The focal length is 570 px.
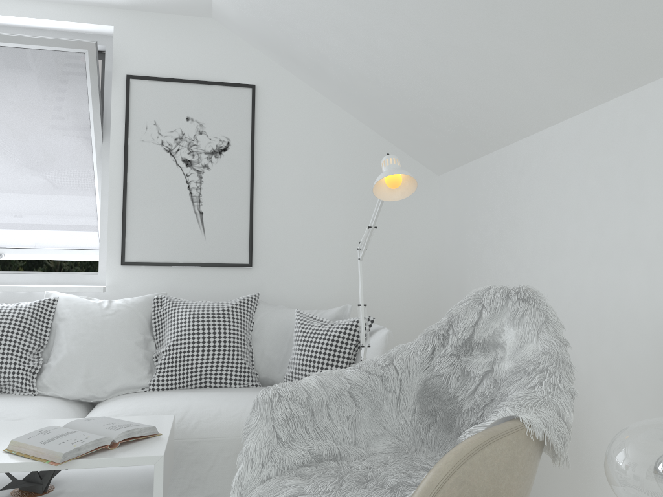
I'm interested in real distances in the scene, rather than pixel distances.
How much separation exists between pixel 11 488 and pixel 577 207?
2.08 meters

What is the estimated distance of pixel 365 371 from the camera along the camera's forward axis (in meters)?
1.77

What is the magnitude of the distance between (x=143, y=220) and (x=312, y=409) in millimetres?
1975

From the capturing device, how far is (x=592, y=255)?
2.12 metres

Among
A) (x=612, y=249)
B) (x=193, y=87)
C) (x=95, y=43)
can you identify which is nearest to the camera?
(x=612, y=249)

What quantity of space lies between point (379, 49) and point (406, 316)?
1.61 meters

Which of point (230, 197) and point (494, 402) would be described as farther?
point (230, 197)

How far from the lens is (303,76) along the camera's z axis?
11.1 ft

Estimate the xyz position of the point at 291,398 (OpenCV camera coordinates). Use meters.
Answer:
(-0.11, 0.42, 1.59)

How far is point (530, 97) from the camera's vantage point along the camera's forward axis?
2292 millimetres

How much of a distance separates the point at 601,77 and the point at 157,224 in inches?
91.7

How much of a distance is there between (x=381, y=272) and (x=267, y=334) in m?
0.93

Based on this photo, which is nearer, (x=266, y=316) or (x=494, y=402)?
(x=494, y=402)

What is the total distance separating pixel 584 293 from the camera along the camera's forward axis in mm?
2156

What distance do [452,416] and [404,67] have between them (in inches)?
64.4

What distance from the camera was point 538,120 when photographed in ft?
7.89

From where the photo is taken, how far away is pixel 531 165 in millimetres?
2536

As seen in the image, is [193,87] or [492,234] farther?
[193,87]

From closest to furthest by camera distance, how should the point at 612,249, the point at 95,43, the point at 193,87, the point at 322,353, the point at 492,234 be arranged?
the point at 612,249
the point at 322,353
the point at 492,234
the point at 95,43
the point at 193,87

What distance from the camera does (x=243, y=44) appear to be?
3.38 metres

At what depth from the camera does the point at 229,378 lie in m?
2.67

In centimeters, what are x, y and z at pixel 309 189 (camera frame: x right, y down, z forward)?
(-13, -35, 342)

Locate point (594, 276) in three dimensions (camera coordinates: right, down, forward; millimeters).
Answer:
(964, 101, 2108)
